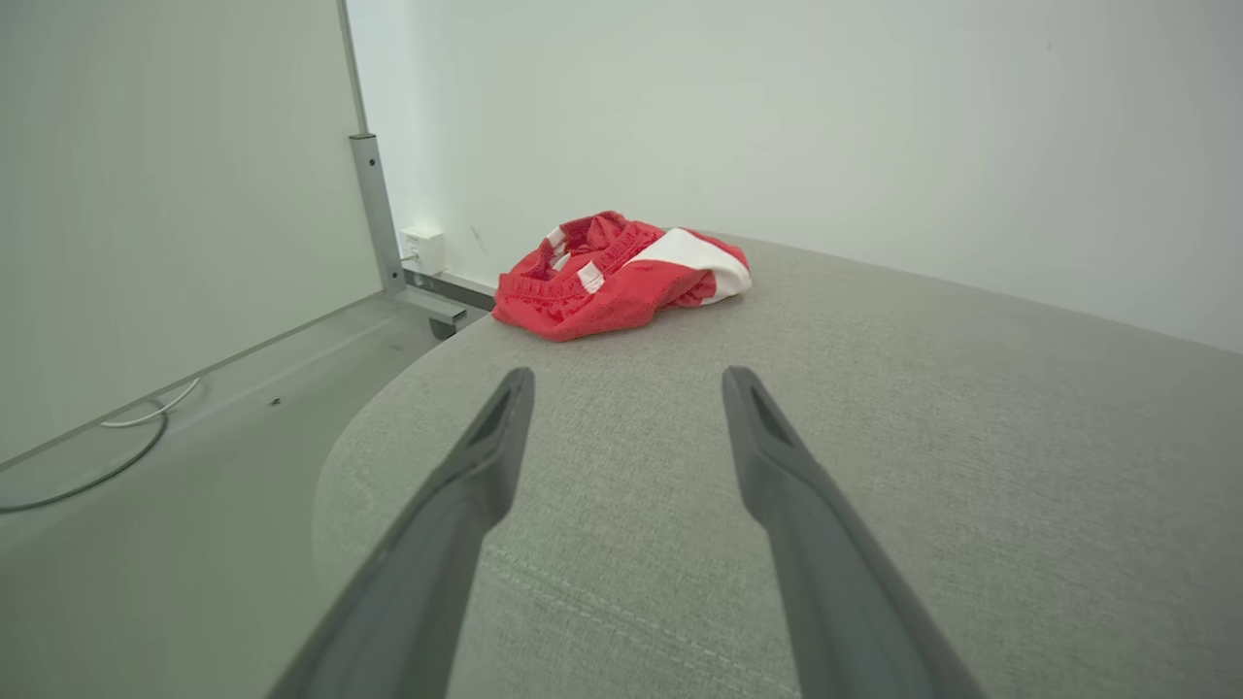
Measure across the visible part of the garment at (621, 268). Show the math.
Actual size ~ 19.7 cm
Opposite edges: (496, 293), (735, 247)
Apparent size = sqrt((735 - 496)**2 + (293 - 247)**2) = 243 px
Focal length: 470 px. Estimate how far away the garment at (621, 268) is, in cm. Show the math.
Depth = focal length * actual size / apparent size = 470 * 19.7 / 243 = 38.1 cm
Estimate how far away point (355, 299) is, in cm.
88.3
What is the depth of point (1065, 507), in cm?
23.1
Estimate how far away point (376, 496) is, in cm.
26.8
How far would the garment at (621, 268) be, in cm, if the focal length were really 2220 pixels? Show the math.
Depth = focal length * actual size / apparent size = 2220 * 19.7 / 243 = 180.0 cm
